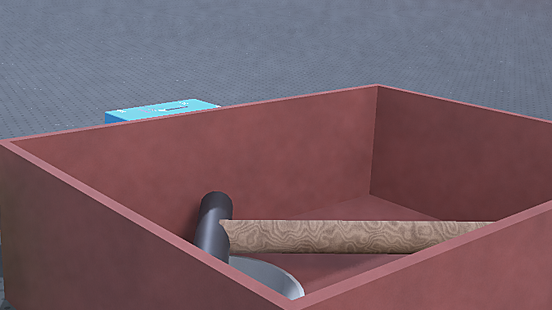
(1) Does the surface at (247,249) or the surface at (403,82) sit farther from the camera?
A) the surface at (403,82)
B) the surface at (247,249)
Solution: A
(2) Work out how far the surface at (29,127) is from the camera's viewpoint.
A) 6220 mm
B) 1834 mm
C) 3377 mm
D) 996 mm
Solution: D
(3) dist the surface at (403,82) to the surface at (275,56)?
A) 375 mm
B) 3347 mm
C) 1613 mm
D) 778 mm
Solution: A
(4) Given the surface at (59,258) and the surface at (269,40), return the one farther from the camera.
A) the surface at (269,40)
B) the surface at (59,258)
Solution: A
